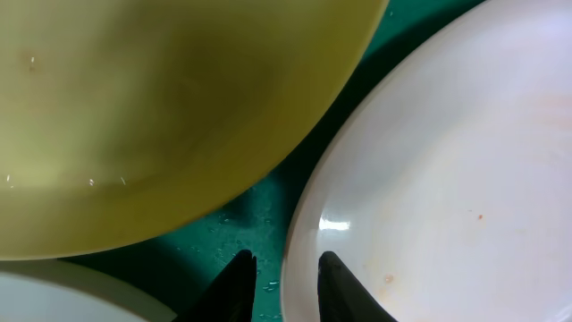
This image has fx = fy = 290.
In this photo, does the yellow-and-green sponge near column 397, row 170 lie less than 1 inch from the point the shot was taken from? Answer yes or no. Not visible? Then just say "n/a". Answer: n/a
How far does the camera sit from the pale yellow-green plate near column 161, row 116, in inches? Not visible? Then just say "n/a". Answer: That's 3.5 inches.
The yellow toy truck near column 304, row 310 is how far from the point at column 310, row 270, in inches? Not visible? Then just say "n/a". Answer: n/a
